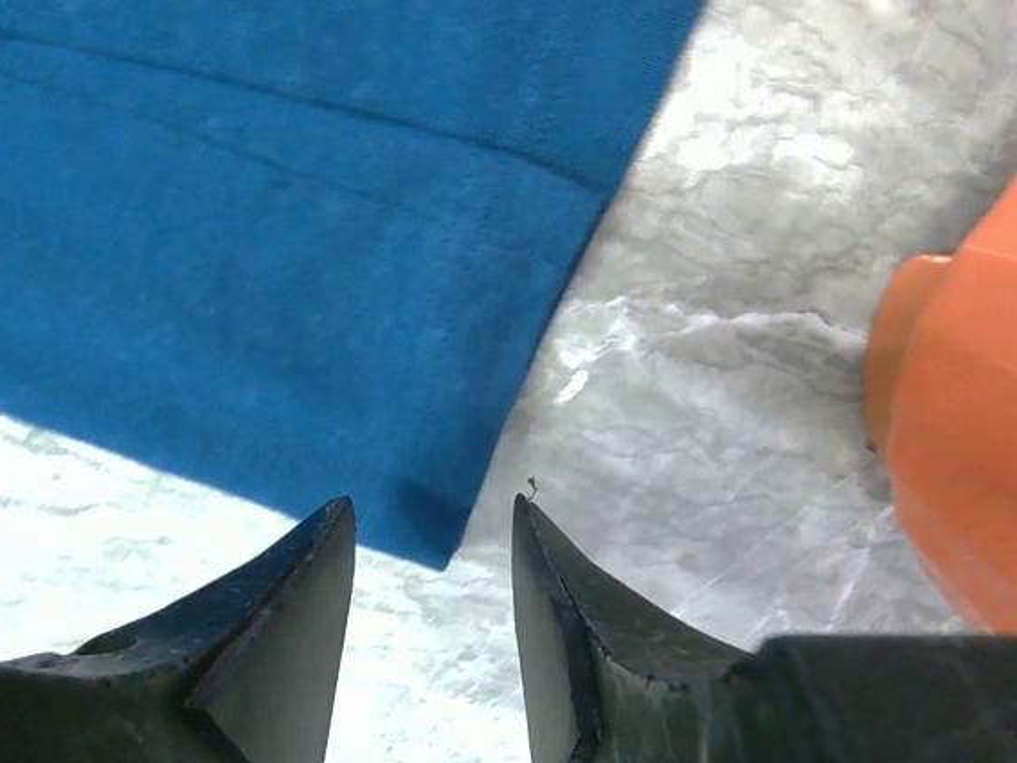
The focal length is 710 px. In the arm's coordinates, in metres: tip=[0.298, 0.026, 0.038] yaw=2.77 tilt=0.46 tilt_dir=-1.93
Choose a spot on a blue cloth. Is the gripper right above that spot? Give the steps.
Blue cloth: at (251, 247)
Going straight down, the gripper lands at: (436, 454)
Error right in the picture ≈ -0.039 m
Error up in the picture ≈ 0.051 m
Picture right, in the arm's axes = (cos(yaw), sin(yaw)) = (cos(2.77), sin(2.77)) = (-0.932, 0.363)
Picture up, in the arm's axes = (-sin(yaw), cos(yaw)) = (-0.363, -0.932)
Move = error right * picture right + error up * picture up = -0.039 * (-0.932, 0.363) + 0.051 * (-0.363, -0.932) = (0.018, -0.062) m
Goal = tip + move = (0.298, 0.026) + (0.018, -0.062) = (0.316, -0.036) m
Length of the move = sqrt(0.018^2 + (-0.062)^2) = 0.065 m
Lined up (within 0.02 m)? 0.065 >= 0.02, so no
